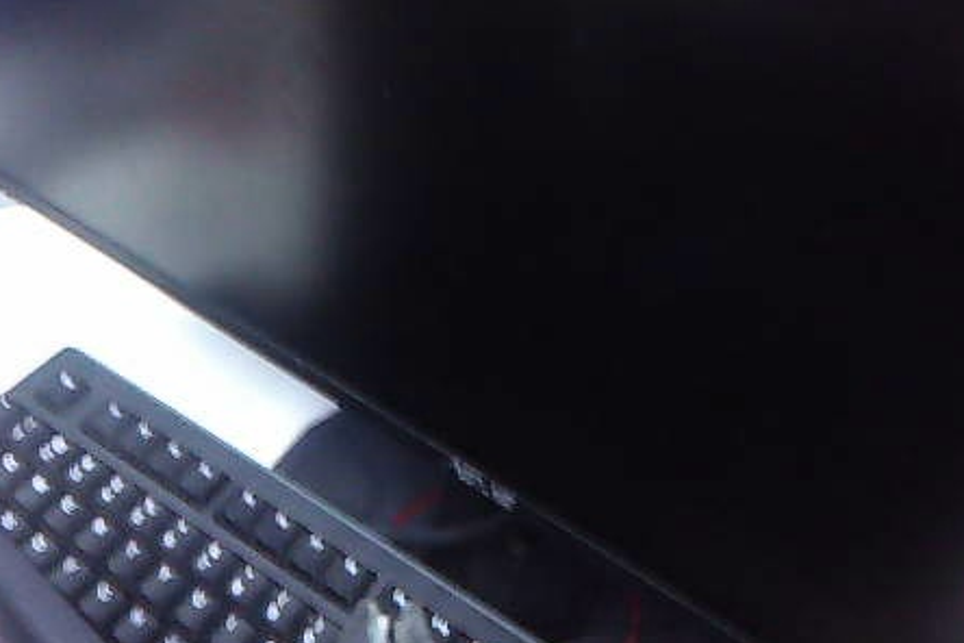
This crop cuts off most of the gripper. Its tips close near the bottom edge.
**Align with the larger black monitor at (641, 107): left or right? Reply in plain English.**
Relative to the end effector, the larger black monitor at (641, 107) falls on the right.

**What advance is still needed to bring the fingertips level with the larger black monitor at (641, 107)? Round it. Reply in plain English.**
The along-axis distance from the fingertips to the larger black monitor at (641, 107) works out to 15 cm.

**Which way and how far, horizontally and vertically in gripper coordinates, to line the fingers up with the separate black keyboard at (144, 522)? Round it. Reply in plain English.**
The in-plane displacement from the gripper axis to the separate black keyboard at (144, 522) amounts to 14 cm to the left and 25 cm down.

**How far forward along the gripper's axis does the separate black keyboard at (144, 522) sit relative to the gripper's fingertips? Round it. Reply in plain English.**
Along the tool axis, the separate black keyboard at (144, 522) sits beyond the tool tip by 23 cm.

